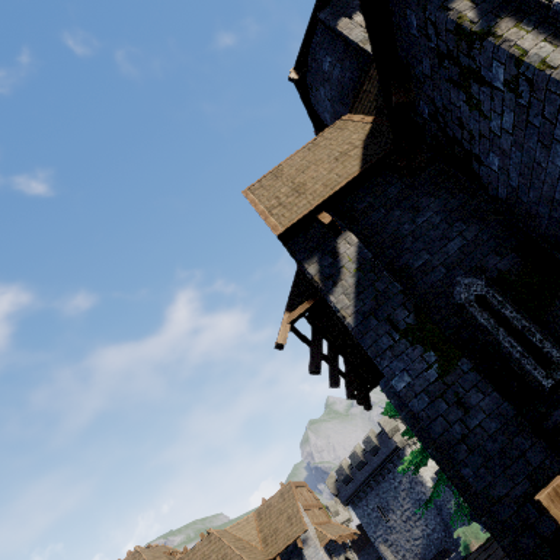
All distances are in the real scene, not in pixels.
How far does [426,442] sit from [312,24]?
34.0ft

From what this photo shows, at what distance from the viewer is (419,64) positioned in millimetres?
6114

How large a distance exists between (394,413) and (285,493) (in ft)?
47.4

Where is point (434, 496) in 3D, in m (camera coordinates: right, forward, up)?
(6.22, 18.38, -8.50)

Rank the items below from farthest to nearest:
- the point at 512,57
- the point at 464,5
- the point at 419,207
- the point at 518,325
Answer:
the point at 419,207 → the point at 518,325 → the point at 464,5 → the point at 512,57

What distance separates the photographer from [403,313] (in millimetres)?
6599

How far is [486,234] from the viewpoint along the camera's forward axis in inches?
267

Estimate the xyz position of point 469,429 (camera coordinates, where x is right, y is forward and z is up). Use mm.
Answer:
(2398, 5690, -1859)

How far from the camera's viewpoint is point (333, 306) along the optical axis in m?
7.08

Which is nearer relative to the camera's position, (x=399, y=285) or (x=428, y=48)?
(x=428, y=48)

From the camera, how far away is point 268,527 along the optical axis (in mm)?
30175

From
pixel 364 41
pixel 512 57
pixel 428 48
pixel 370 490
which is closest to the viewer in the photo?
pixel 512 57

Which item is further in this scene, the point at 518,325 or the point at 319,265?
the point at 319,265

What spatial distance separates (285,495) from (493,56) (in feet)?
102

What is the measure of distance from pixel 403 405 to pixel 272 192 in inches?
191

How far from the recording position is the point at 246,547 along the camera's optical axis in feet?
94.1

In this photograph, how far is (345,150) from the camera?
886 cm

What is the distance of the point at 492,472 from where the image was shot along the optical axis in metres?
5.42

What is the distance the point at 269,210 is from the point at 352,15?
6110 mm

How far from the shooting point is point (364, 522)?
49.5 m

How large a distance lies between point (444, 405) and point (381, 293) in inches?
71.2

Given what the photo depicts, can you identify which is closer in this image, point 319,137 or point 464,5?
point 464,5

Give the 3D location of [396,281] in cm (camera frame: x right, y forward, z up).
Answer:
(180, 687, 0)
